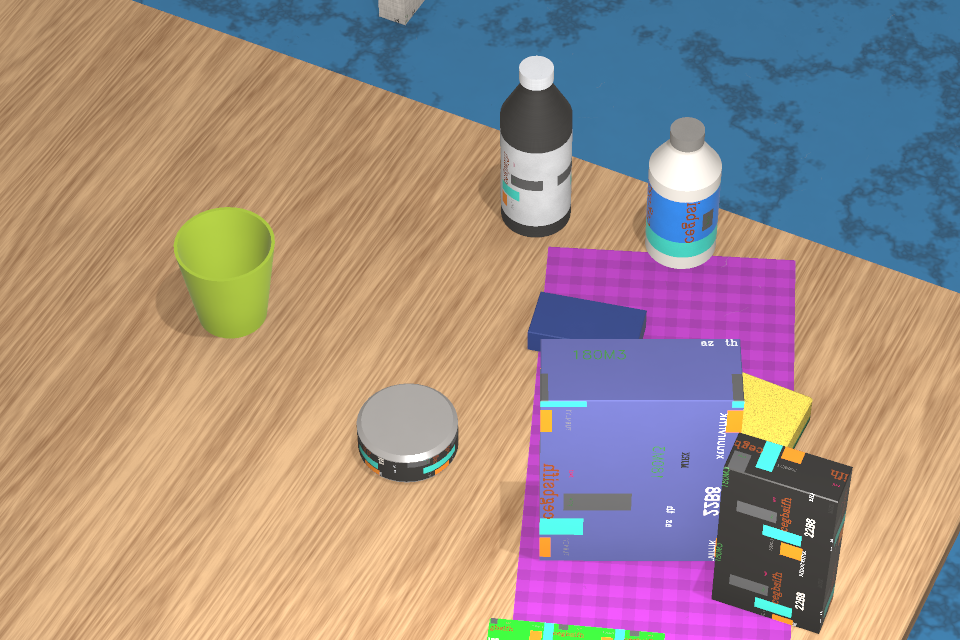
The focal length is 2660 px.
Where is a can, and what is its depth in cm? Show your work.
Position in the image: (407, 432)
Edge pixels: (357, 432), (457, 432)
Span in the image = 457 - 357 = 100 px
True span ≈ 8.3 cm
Distance = focal length · true span / span in the image = 2660 · 8.3 / 100 = 220.8 cm
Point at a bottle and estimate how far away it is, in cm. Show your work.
Position in the image: (536, 153)
Edge pixels: (500, 146), (571, 146)
Span in the image = 571 - 500 = 71 px
True span ≈ 6.2 cm
Distance = focal length · true span / span in the image = 2660 · 6.2 / 71 = 232.3 cm
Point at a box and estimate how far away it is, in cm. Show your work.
Position in the image: (635, 446)
Edge pixels: (540, 449), (730, 449)
Span in the image = 730 - 540 = 190 px
True span ≈ 14.7 cm
Distance = focal length · true span / span in the image = 2660 · 14.7 / 190 = 205.8 cm
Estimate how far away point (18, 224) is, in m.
2.43
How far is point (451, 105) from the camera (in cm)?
381.2
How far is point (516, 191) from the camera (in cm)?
237.0
